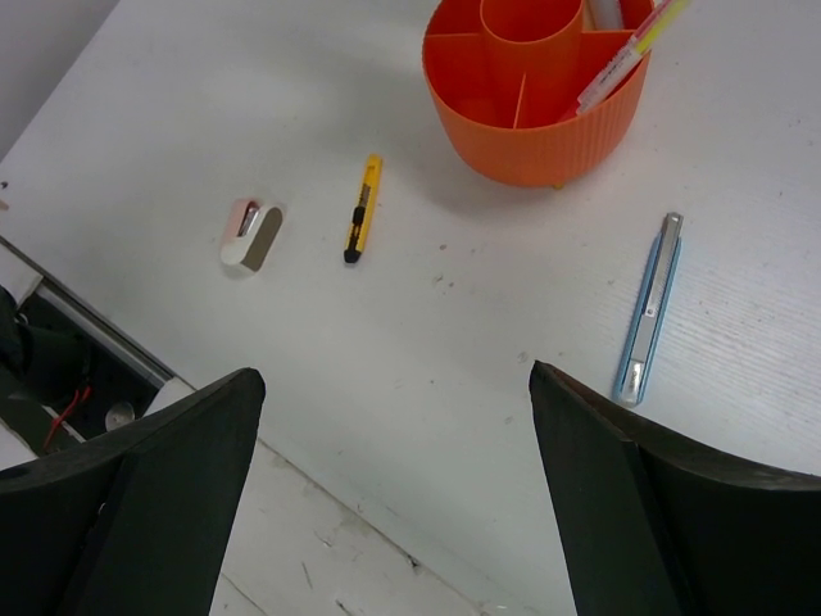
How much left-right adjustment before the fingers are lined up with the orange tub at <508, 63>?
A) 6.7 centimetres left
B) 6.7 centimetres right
B
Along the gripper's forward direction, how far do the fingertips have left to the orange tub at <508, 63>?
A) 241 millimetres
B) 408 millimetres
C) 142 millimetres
A
